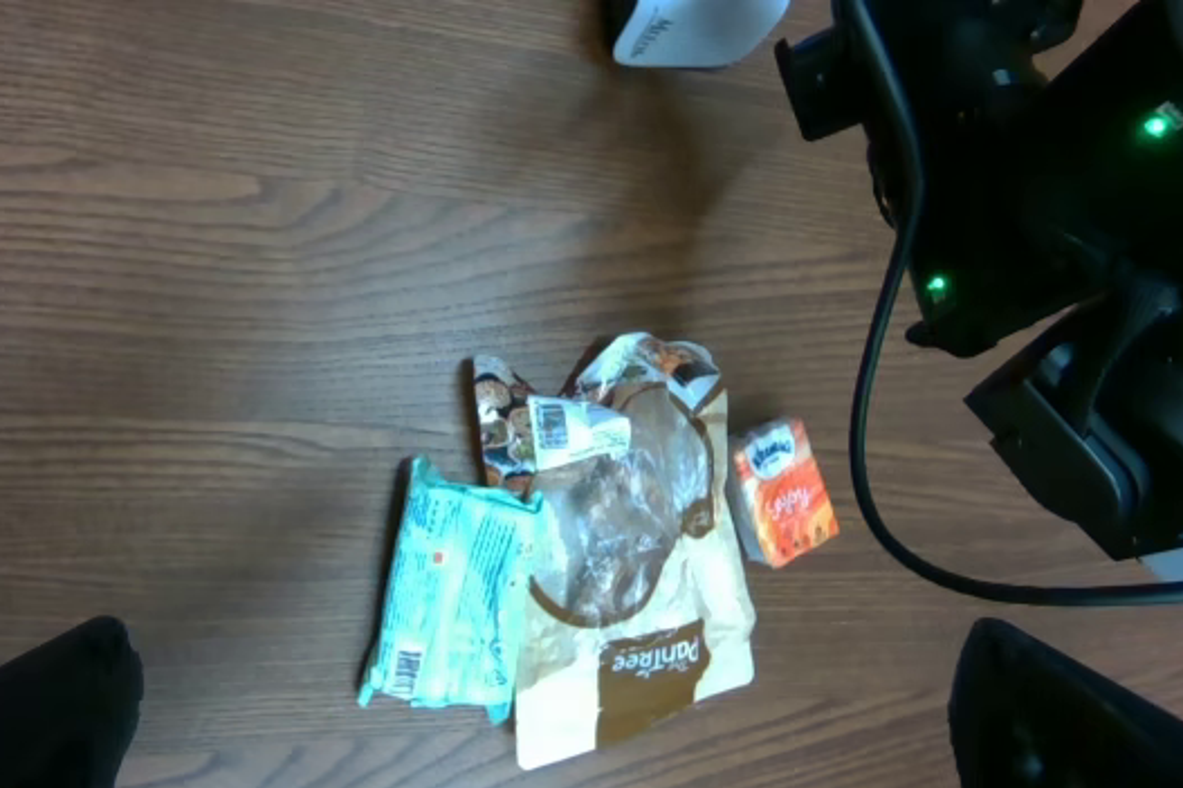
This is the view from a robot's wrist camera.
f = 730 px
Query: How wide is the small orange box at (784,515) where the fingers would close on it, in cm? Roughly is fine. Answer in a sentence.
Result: Width-wise, the small orange box at (784,515) comes in at 6 centimeters.
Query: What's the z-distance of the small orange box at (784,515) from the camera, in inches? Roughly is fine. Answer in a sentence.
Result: The depth of the small orange box at (784,515) is 16 inches.
